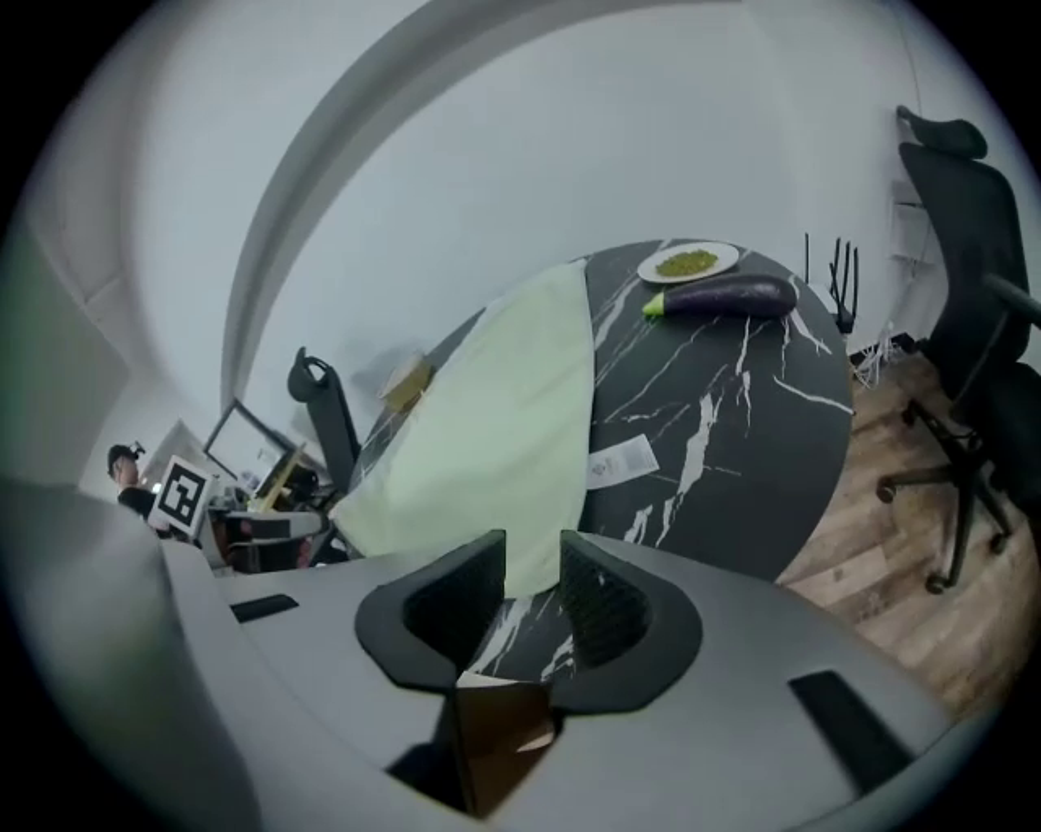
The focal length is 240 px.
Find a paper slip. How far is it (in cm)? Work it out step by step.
Position in the image: (622, 462)
Opposite edges: (588, 476), (652, 451)
Span in the image = √((652 − 588)² + (476 − 451)²) = 69 px
Real span ≈ 5.1 cm
Depth = focal length × real span / span in the image = 240 × 5.1 / 69 = 17.7 cm
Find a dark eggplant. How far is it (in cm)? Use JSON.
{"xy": [723, 296], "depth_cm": 19.7}
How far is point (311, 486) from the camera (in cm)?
177.4
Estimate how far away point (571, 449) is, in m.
0.20
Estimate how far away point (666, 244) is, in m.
0.41
